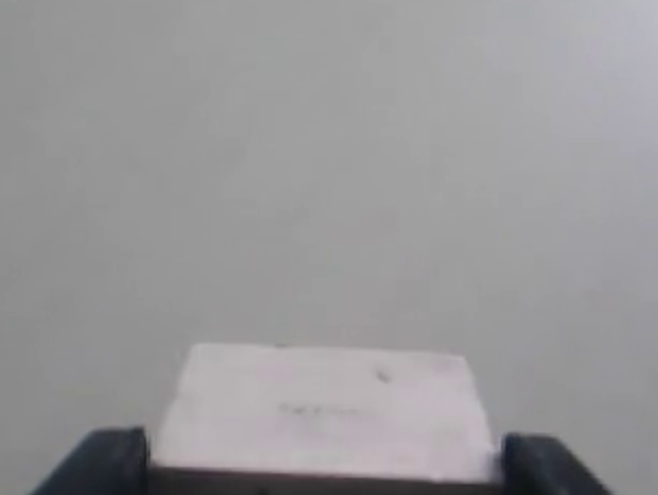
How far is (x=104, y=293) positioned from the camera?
47.8 centimetres

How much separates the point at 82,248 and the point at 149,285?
0.116ft

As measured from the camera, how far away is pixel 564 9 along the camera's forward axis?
0.572 metres

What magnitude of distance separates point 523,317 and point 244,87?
178 millimetres

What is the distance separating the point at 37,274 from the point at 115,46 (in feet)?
0.411

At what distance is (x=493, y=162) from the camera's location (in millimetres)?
532

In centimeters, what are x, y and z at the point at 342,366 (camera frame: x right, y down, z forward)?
(0.2, 1.6, 14.0)

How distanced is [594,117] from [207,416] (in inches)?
18.13

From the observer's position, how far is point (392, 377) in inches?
5.42

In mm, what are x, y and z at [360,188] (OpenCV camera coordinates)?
(15, -29, 516)

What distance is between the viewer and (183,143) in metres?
0.512

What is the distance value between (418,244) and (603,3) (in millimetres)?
183

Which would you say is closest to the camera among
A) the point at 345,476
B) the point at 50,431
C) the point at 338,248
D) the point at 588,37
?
the point at 345,476

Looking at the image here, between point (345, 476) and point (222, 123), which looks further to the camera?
point (222, 123)

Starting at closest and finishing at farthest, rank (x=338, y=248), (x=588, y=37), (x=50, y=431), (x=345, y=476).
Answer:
(x=345, y=476) → (x=50, y=431) → (x=338, y=248) → (x=588, y=37)

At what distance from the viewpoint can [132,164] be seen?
0.504 metres

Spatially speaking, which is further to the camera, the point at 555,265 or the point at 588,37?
the point at 588,37

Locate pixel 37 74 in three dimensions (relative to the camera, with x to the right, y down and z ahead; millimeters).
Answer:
(-142, -85, 516)

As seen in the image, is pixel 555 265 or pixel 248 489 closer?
pixel 248 489

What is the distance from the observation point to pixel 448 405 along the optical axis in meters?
0.130

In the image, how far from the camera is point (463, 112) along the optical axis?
0.540 metres

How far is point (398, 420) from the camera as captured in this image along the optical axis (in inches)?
4.88

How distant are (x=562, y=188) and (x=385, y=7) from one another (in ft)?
0.436
